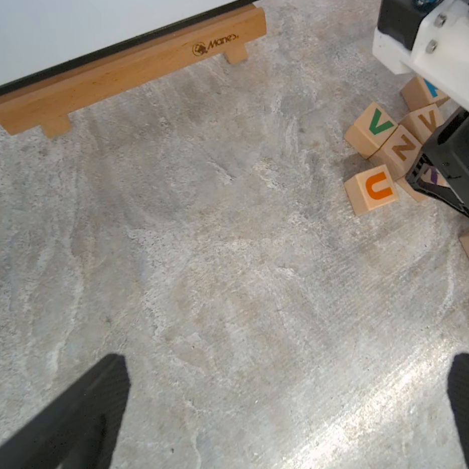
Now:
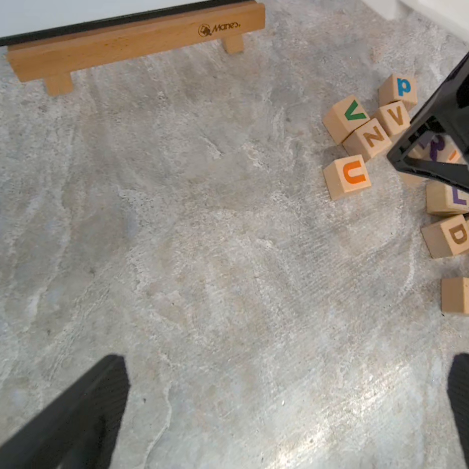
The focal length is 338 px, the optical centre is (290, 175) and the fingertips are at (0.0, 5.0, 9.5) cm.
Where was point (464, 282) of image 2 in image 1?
out of view
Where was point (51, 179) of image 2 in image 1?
[58, 227]
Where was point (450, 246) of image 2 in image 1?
out of view
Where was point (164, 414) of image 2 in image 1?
[194, 463]
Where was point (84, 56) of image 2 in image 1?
[73, 98]
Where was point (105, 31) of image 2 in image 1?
[92, 68]
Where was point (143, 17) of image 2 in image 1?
[132, 44]
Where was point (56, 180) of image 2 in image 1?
[63, 227]
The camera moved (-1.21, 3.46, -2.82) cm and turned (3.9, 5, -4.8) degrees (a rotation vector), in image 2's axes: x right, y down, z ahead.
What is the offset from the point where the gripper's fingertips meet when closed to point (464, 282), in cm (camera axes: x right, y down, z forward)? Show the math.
In image 1: out of view, so can't triangulate
Depth by eye: about 30.7 cm
Right of the camera: about 15.9 cm
Down from the camera: about 9.1 cm
Offset = (right, down, depth) - fingertips = (15.9, 9.1, 30.7) - (0.0, 5.0, 9.5) = (15.9, 4.1, 21.2) cm
Would closing now pinch that exact spot? no
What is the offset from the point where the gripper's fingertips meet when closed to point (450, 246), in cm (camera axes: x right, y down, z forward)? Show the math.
In image 1: out of view, so can't triangulate
Depth by eye: about 31.4 cm
Right of the camera: about 14.9 cm
Down from the camera: about 6.2 cm
Offset = (right, down, depth) - fingertips = (14.9, 6.2, 31.4) - (0.0, 5.0, 9.5) = (14.9, 1.2, 21.9) cm
Would closing now pinch that exact spot? no
